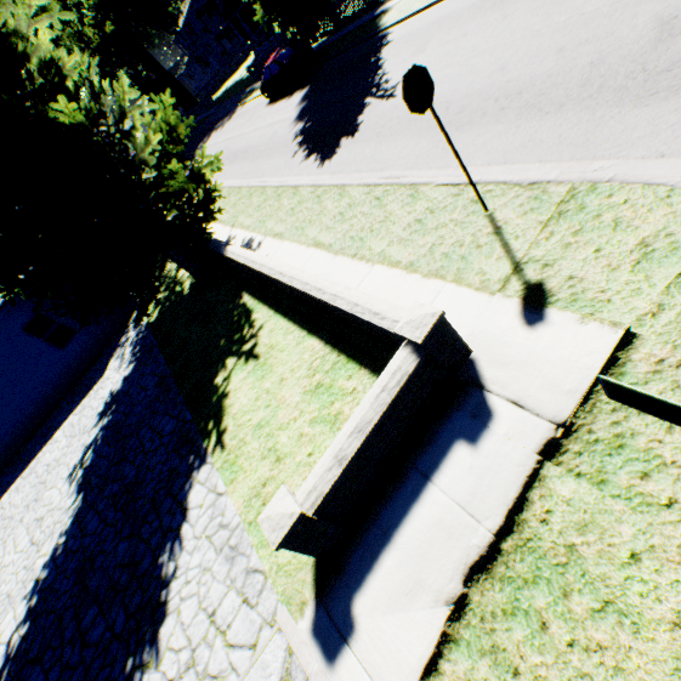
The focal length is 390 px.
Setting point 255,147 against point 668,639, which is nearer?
point 668,639

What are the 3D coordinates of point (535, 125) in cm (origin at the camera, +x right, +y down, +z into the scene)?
(333, -366, 631)

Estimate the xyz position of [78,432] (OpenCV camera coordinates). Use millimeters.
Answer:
(-8014, 2795, 12452)

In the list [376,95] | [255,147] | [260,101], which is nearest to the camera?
[376,95]

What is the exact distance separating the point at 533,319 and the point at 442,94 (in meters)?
7.58

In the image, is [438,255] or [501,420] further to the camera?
[438,255]

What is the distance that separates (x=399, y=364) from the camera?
14.0 feet

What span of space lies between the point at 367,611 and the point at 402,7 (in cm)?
2068

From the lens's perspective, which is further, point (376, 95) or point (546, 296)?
point (376, 95)

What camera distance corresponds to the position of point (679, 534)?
2.72m

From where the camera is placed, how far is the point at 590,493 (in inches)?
125

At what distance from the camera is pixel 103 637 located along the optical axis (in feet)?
21.0

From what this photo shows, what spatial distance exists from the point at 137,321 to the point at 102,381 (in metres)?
4.61

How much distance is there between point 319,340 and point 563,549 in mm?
4731

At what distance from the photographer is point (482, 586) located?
3354 millimetres

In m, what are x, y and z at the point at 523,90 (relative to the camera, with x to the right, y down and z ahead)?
(3.51, -4.79, 7.08)

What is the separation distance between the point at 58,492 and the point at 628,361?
1306 cm

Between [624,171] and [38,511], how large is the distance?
48.8 ft

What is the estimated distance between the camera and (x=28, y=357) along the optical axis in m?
15.2

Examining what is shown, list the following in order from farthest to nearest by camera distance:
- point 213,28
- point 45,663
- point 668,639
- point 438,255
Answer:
point 213,28, point 45,663, point 438,255, point 668,639

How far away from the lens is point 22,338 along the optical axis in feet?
48.8

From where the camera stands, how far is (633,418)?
10.7 ft

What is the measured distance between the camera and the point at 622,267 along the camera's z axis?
3.98m
